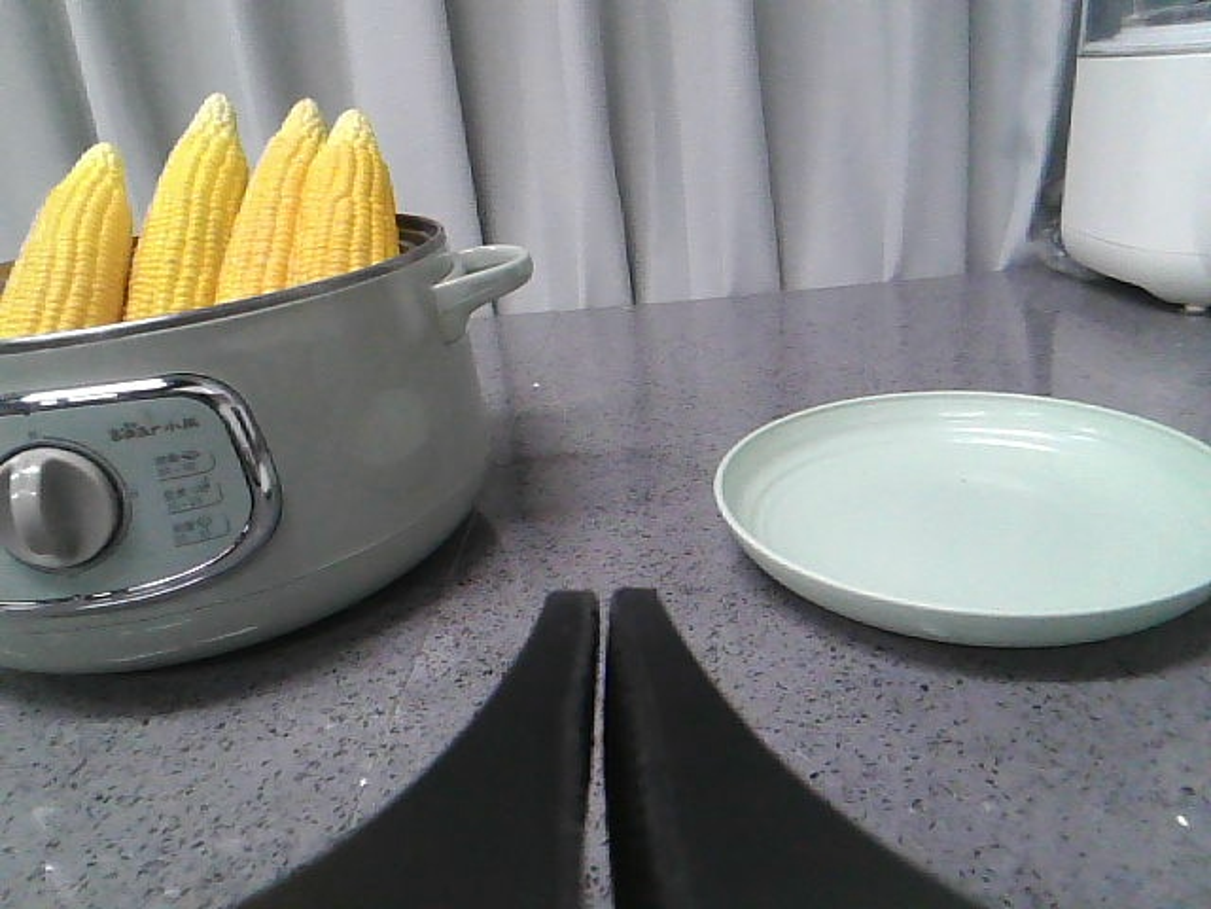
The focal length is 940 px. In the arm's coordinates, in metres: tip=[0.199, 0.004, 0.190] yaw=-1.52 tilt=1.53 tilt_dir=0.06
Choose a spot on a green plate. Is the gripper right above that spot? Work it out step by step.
Green plate: at (977, 512)
Spot straight below the gripper: below the image
Gap right in the image ≈ 0.144 m
Gap up in the image ≈ 0.245 m
Image right, in the arm's axes = (cos(yaw), sin(yaw)) = (cos(-1.52), sin(-1.52)) = (0.051, -0.999)
Image up, in the arm's axes = (-sin(yaw), cos(yaw)) = (0.999, 0.051)
Move = gap right * image right + gap up * image up = 0.144 * (0.051, -0.999) + 0.245 * (0.999, 0.051) = (0.252, -0.131) m
New position = tip + move = (0.199, 0.004) + (0.252, -0.131) = (0.451, -0.127) m
Distance to move = sqrt(0.252^2 + (-0.131)^2) = 0.284 m
Lined up (within 0.02 m)? 0.284 >= 0.02, so no
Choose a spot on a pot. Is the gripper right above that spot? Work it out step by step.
Pot: at (362, 434)
Spot straight below the gripper: below the image
Gap right in the image ≈ -0.091 m
Gap up in the image ≈ 0.212 m
Image right, in the arm's axes = (cos(yaw), sin(yaw)) = (cos(-1.52), sin(-1.52)) = (0.051, -0.999)
Image up, in the arm's axes = (-sin(yaw), cos(yaw)) = (0.999, 0.051)
Move = gap right * image right + gap up * image up = -0.091 * (0.051, -0.999) + 0.212 * (0.999, 0.051) = (0.207, 0.102) m
New position = tip + move = (0.199, 0.004) + (0.207, 0.102) = (0.406, 0.106) m
Distance to move = sqrt(0.207^2 + 0.102^2) = 0.231 m
Lined up (within 0.02 m)? 0.231 >= 0.02, so no
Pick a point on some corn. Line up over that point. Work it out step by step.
Corn: at (210, 211)
Spot straight below the gripper: below the image
Gap right in the image ≈ -0.187 m
Gap up in the image ≈ 0.363 m
Image right, in the arm's axes = (cos(yaw), sin(yaw)) = (cos(-1.52), sin(-1.52)) = (0.051, -0.999)
Image up, in the arm's axes = (-sin(yaw), cos(yaw)) = (0.999, 0.051)
Move = gap right * image right + gap up * image up = -0.187 * (0.051, -0.999) + 0.363 * (0.999, 0.051) = (0.353, 0.205) m
New position = tip + move = (0.199, 0.004) + (0.353, 0.205) = (0.552, 0.209) m
Distance to move = sqrt(0.353^2 + 0.205^2) = 0.408 m
Already lined up (within 0.02 m)? 0.408 >= 0.02, so no
